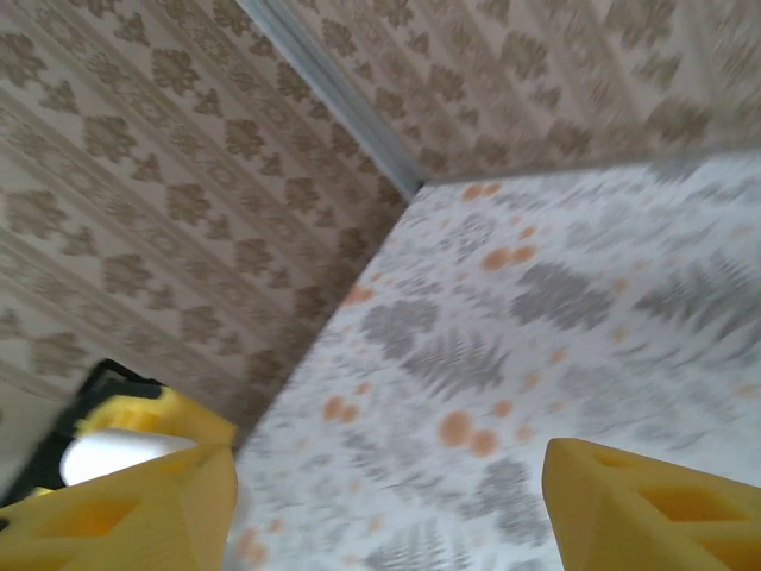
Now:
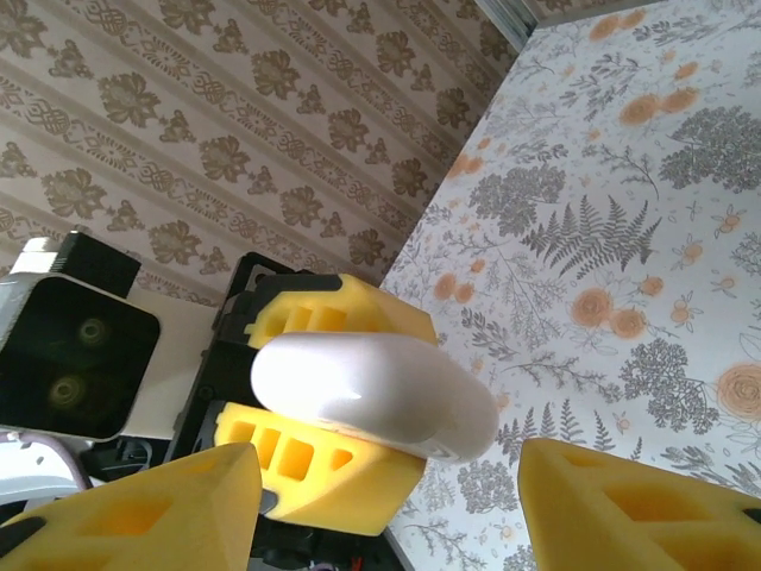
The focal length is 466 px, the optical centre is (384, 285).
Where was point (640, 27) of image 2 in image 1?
[497, 195]
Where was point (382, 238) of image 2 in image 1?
[279, 359]
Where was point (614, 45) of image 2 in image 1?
[478, 207]
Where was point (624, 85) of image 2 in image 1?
[485, 238]
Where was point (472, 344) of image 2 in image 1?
[353, 465]
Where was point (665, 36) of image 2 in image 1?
[513, 204]
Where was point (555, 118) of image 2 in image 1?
[434, 260]
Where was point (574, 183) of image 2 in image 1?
[446, 316]
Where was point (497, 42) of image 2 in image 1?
[392, 193]
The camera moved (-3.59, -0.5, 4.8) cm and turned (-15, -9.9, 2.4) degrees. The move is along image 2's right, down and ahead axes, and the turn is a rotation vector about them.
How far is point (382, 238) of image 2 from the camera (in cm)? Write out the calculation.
Same point in image 1: (279, 359)
Lens distortion: small
Corrected for the turn = (279, 359) rotated by (15, 9.9, -2.4) degrees = (363, 238)
Disparity in x = 363 - 382 = -19 px
Pixels from centre = 363 - 384 = -21 px
Depth = (focal length × move right - pixels from centre × move ahead) / disparity = (466 × (-3.59) - (-21) × 4.8) / (-19) = (-1672.94 - (-100.8)) / (-19) = -1572.14 / (-19) = 82.7 cm
